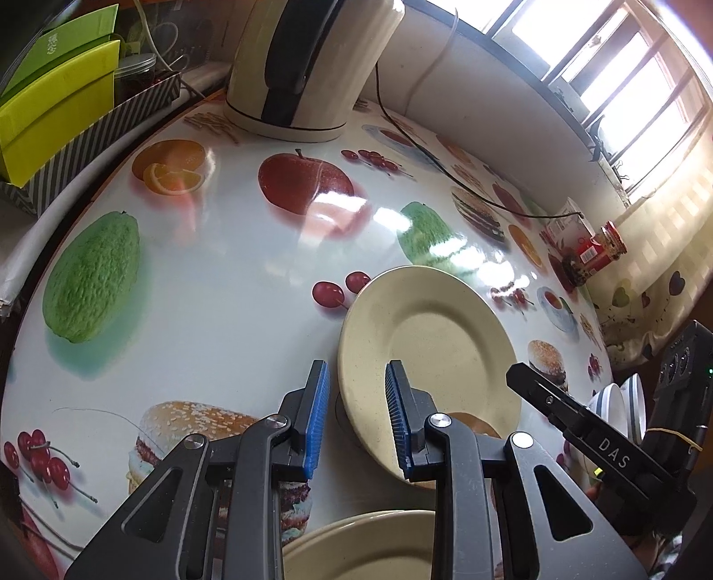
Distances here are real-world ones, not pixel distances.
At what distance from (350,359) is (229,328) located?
0.067m

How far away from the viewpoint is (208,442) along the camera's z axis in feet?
0.215

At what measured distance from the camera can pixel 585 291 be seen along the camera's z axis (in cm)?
42.3

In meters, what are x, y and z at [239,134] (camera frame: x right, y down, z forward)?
(-0.109, -0.157, 0.211)

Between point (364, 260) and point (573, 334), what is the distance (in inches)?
13.38

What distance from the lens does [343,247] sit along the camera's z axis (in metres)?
0.193

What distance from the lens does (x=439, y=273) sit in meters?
0.193

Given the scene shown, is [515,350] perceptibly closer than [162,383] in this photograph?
No

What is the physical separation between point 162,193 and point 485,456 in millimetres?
228

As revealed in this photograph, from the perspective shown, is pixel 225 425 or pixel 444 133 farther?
pixel 444 133

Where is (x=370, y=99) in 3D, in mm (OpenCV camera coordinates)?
(29, -342, 378)

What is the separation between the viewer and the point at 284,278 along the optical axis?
16.3 cm

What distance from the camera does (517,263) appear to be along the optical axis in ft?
0.997

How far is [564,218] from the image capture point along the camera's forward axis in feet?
1.310

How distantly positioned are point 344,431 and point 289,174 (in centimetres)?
19.6

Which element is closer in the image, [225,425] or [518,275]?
[225,425]

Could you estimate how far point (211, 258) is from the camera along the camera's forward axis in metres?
0.148
